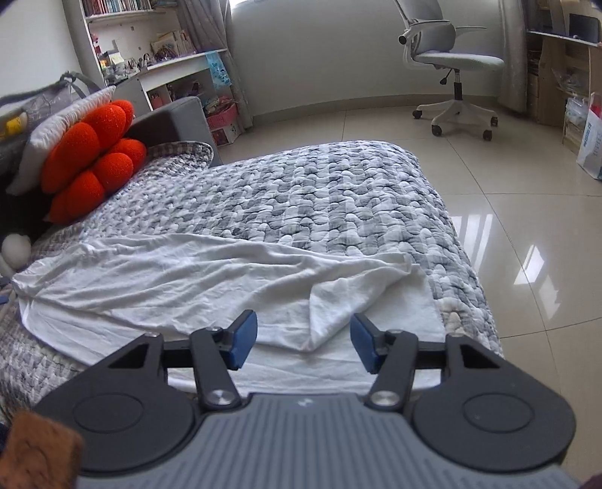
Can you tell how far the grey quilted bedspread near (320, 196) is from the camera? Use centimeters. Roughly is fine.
It's roughly 32 cm from the lens.
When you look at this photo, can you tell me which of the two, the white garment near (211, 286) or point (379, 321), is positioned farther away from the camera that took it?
The white garment near (211, 286) is farther.
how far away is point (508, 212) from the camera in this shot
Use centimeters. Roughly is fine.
It's about 76 cm away.
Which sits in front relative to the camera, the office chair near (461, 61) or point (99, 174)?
The nearer one is point (99, 174).
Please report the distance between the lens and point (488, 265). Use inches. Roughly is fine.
Approximately 25 in.
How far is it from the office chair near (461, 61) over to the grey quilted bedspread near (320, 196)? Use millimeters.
Around 1349 mm.
